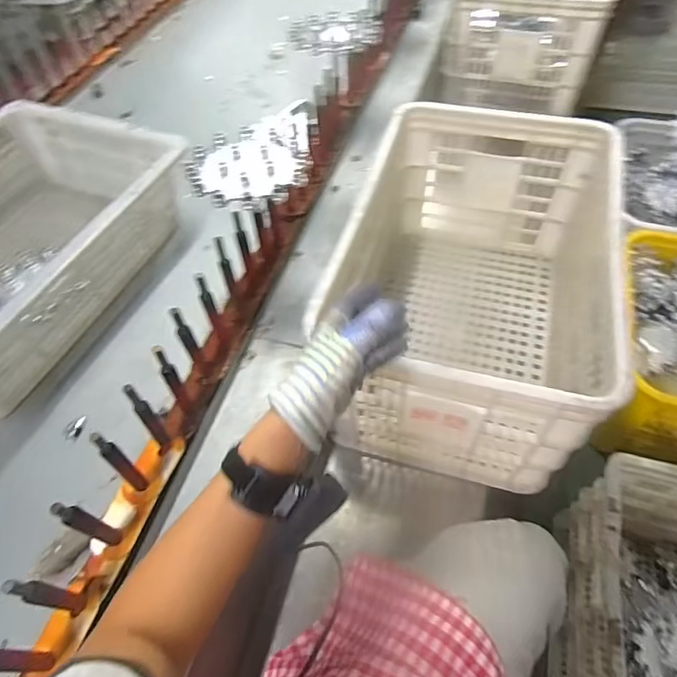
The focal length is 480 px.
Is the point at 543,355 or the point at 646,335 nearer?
the point at 543,355

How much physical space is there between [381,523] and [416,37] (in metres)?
1.103

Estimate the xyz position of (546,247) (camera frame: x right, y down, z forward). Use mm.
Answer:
(403, -176, 927)

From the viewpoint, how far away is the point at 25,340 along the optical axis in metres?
0.605

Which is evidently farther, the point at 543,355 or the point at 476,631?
the point at 543,355

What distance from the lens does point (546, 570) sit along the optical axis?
58.1 cm

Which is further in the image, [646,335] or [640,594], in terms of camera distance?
[646,335]

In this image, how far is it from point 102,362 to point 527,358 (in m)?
0.670

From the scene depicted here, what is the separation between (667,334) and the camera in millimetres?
1166

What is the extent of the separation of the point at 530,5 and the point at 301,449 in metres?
1.149

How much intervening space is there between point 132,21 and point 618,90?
81.41 inches

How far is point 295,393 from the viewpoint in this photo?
0.382 meters

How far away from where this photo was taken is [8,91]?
972 mm

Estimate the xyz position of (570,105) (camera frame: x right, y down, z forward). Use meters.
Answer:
(0.564, -0.568, 1.162)

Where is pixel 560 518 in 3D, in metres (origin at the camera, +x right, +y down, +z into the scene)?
(0.582, 0.471, 1.251)

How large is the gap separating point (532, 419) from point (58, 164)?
0.884 m

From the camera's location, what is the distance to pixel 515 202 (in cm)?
87.4

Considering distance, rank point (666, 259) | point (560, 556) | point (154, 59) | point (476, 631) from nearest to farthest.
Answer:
1. point (476, 631)
2. point (560, 556)
3. point (154, 59)
4. point (666, 259)

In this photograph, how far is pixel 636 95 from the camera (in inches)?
85.06

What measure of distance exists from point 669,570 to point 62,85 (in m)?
1.751

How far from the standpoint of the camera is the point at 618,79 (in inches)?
84.78

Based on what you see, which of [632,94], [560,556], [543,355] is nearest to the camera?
[560,556]

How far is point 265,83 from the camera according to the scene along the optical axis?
1045 mm
